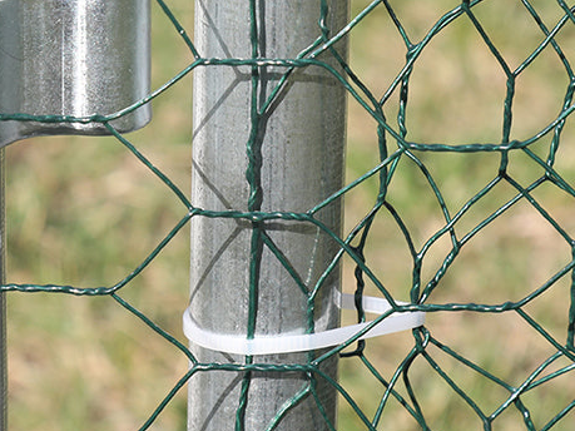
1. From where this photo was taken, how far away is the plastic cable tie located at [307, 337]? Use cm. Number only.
37.3
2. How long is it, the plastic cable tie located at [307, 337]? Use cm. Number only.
3.9
